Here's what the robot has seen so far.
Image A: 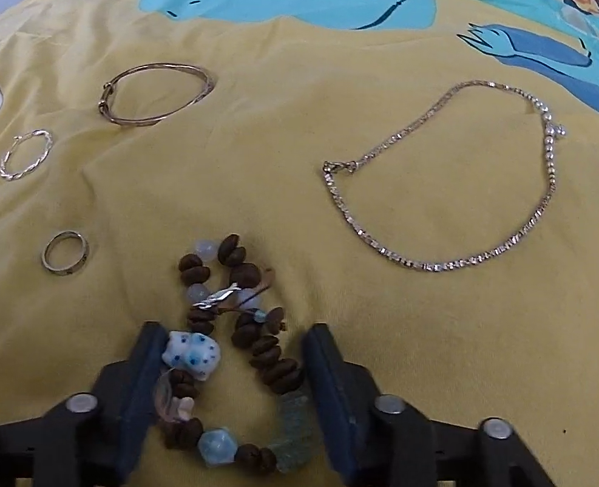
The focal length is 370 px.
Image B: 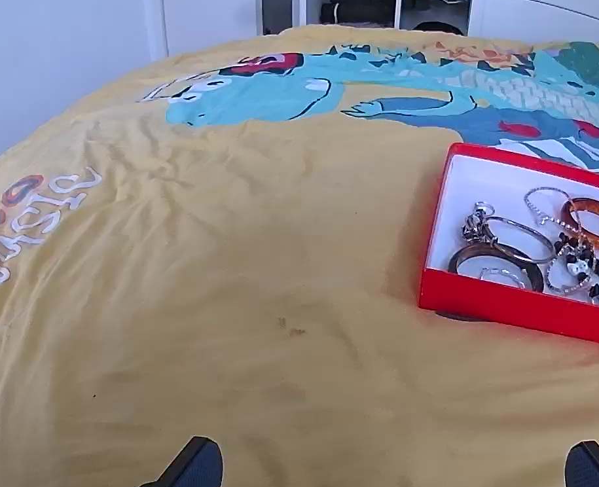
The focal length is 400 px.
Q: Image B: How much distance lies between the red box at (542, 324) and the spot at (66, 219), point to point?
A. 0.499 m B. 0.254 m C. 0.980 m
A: A
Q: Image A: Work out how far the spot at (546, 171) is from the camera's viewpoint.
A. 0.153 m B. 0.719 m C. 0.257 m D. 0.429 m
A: A
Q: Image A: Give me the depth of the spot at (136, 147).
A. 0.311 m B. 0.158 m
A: B
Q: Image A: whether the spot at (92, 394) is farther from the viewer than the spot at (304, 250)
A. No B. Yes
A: A
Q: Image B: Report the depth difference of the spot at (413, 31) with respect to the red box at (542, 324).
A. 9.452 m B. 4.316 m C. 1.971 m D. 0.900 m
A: D
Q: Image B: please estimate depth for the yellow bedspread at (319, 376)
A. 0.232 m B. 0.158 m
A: A
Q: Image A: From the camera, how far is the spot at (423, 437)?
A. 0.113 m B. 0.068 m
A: B
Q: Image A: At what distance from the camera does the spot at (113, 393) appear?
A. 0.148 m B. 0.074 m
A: B
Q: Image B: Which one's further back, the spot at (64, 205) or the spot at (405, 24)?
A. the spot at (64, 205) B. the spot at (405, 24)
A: B
